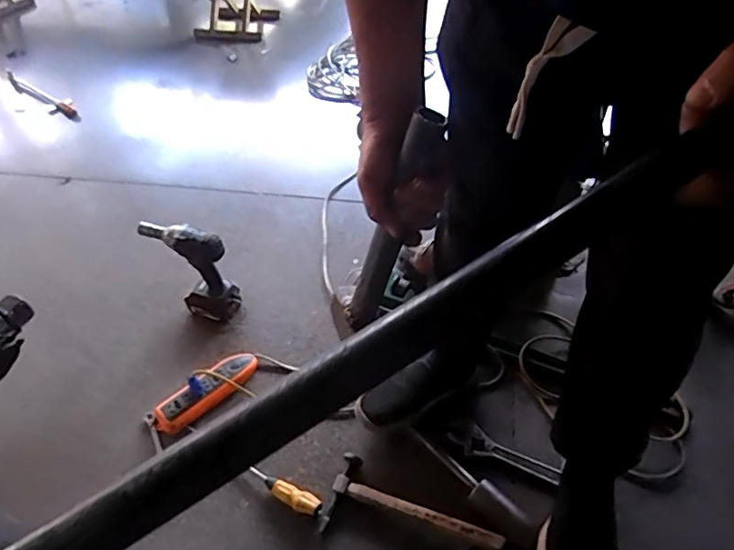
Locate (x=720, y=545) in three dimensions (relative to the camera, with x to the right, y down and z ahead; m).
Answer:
(0.742, 0.566, 1.132)

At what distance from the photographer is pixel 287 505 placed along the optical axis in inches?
37.89

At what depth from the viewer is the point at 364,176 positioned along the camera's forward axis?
0.518 meters

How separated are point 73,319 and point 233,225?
0.472 m

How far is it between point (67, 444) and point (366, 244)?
82.6cm

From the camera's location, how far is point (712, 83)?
0.842 feet

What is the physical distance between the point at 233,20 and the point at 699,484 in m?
2.404

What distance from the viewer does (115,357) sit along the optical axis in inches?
47.43

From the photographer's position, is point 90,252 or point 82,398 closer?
point 82,398

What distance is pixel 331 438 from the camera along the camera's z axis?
1.047 meters

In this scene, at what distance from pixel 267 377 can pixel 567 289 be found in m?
0.722

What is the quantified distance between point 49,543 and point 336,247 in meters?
1.266

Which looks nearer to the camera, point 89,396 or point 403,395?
point 403,395

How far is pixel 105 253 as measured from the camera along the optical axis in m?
1.434

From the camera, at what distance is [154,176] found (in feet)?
5.853

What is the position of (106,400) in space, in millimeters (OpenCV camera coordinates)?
(-557, 269, 1143)

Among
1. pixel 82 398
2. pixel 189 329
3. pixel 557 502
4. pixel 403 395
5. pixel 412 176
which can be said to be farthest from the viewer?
pixel 189 329

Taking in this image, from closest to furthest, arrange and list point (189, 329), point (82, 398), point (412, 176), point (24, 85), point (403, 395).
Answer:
point (412, 176), point (403, 395), point (82, 398), point (189, 329), point (24, 85)

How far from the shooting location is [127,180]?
5.667ft

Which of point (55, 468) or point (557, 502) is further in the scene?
point (55, 468)

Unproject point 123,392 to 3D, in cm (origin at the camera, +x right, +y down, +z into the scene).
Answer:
(-53.0, 25.5, 116.1)

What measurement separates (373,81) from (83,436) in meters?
0.970

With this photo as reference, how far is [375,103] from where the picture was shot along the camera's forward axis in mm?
512
